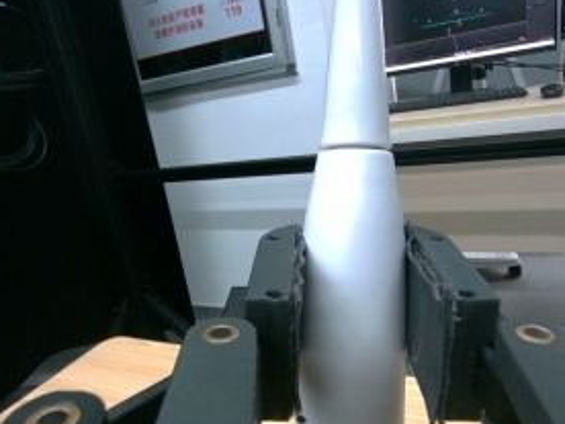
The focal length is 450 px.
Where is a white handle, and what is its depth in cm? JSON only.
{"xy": [353, 295], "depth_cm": 9.5}
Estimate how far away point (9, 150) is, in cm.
126.5
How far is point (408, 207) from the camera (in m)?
1.325
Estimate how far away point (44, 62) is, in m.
1.274
